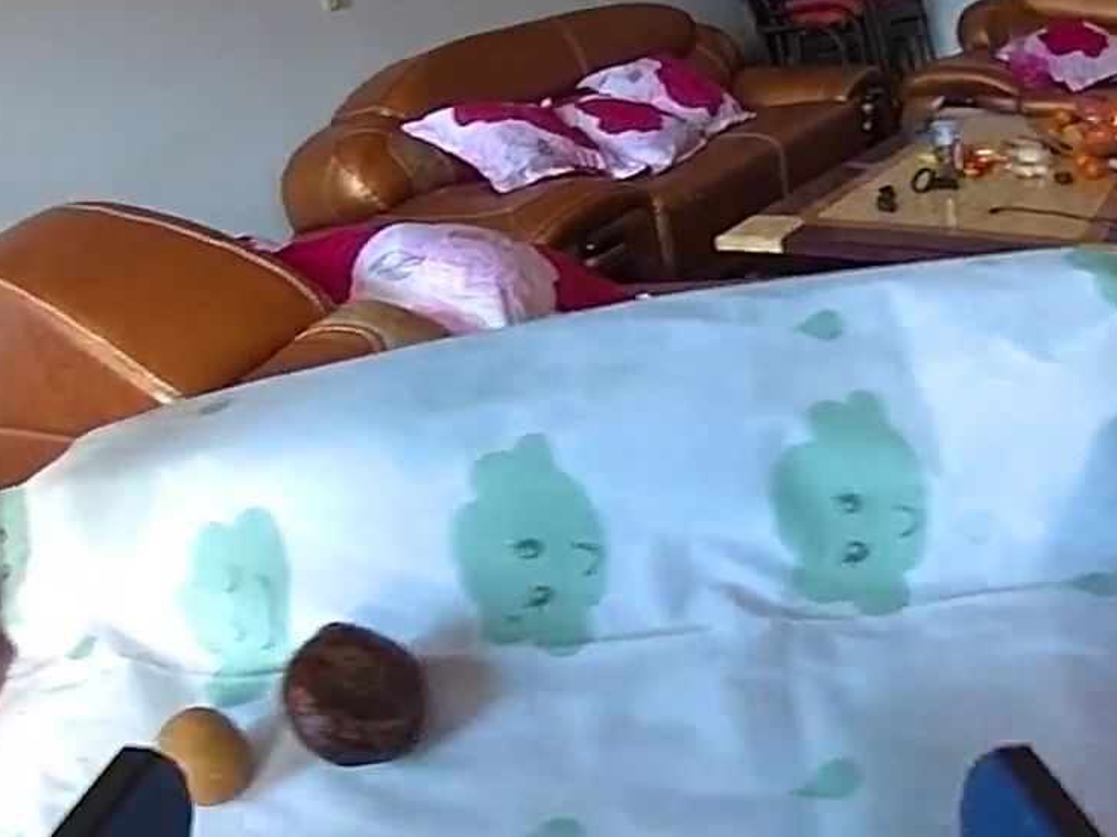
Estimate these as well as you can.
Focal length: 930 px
After spinning the image a half circle, would the dark brown fruit at (357,702) lie left or right of centre? Answer: right
Suppose the picture is shown in a mirror. Does the dark brown fruit at (357,702) then appear on the left? Answer: no
